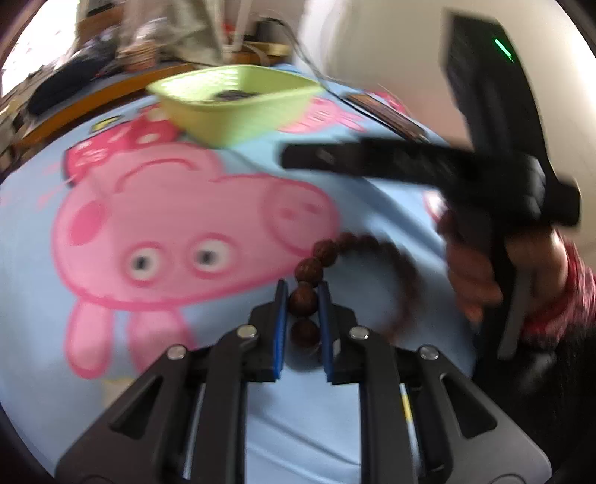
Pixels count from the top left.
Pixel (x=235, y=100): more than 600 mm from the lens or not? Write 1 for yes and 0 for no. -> 0
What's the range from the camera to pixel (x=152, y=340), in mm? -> 92 mm
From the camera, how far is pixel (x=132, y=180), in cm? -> 15.6 cm
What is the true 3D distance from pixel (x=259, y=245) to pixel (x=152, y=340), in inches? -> 3.5 in
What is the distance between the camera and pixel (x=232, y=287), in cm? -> 12.3 cm
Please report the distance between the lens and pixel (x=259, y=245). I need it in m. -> 0.144 m
